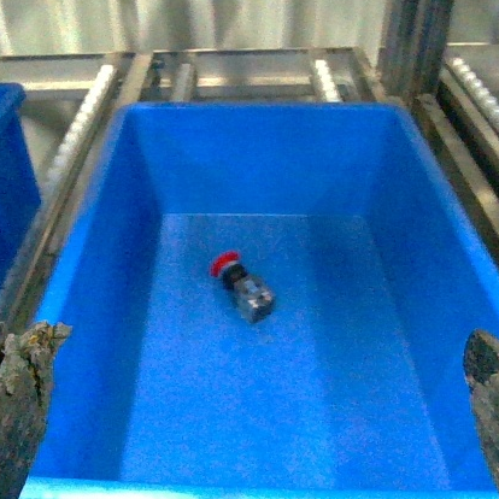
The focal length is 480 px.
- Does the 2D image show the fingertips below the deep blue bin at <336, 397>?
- no
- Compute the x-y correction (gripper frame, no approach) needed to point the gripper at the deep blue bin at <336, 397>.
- 107 mm right, then 303 mm down
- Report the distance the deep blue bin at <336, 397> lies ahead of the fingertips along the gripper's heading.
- 250 mm
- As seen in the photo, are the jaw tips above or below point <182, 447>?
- above
